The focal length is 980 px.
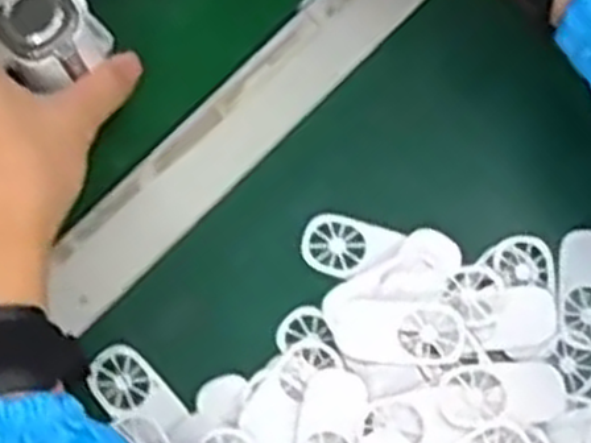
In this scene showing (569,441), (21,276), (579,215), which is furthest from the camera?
(579,215)

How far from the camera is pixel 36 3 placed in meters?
0.443

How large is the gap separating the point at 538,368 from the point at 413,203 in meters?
0.105

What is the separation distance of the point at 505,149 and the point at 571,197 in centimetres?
4.0

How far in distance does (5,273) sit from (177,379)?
115 millimetres

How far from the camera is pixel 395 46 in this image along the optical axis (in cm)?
49.5

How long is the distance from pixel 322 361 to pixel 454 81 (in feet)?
0.506

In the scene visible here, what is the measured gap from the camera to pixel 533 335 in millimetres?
453

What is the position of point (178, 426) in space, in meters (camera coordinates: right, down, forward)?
(-0.055, 0.097, 0.456)

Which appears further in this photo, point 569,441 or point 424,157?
point 424,157

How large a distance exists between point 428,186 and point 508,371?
105 millimetres

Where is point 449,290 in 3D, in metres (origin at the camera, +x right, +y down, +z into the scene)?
(0.072, 0.033, 0.456)

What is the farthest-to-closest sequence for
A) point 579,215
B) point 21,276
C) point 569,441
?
point 579,215
point 569,441
point 21,276

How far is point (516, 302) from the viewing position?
1.502 ft

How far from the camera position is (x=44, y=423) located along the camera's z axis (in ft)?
1.156

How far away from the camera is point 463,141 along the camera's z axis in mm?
497

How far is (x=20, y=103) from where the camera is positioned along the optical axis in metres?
0.418

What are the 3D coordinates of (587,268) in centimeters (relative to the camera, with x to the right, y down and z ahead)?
(13.9, 2.3, 46.5)

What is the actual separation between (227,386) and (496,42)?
0.210 m

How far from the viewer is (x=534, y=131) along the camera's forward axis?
0.489m

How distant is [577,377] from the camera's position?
0.448 m
